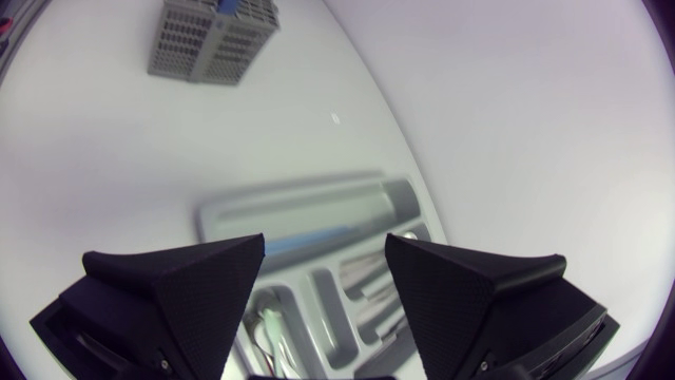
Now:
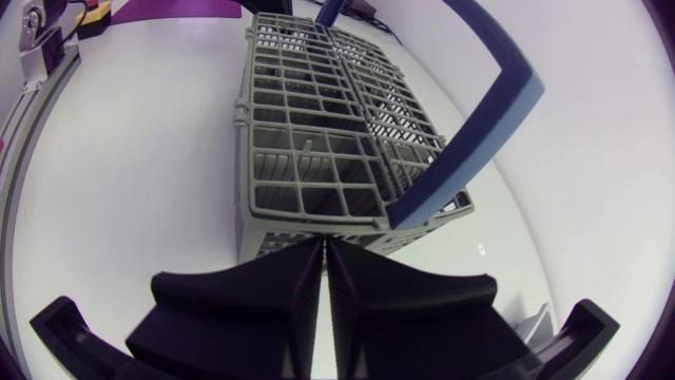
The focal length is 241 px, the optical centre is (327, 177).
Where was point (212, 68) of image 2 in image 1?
out of view
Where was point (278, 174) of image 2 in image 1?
out of view
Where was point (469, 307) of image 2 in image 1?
on the gripper
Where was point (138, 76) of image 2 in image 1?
out of view
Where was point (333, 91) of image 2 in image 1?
out of view
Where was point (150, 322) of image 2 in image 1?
on the gripper
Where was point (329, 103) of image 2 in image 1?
out of view
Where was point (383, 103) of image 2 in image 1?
out of view
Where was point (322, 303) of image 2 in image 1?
[189, 95]
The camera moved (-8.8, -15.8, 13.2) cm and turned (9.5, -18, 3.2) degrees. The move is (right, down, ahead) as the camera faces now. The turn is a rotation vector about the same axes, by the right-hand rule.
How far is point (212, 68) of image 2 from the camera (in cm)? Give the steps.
Match in image 1: out of view, so can't triangulate
Depth by eye ≈ 30.0 cm
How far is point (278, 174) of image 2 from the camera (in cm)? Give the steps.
Match in image 1: out of view, so can't triangulate
Depth by eye ≈ 10.2 cm
